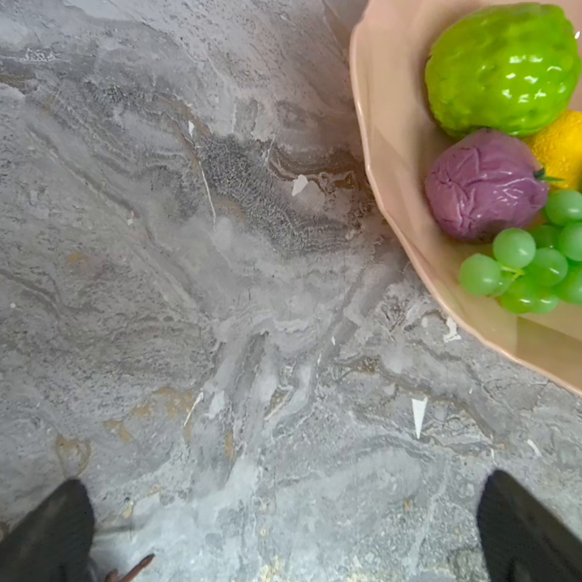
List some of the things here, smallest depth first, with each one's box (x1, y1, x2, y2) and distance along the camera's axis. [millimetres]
green bumpy fruit: [425, 3, 581, 139], 212 mm
purple cabbage: [424, 129, 549, 243], 218 mm

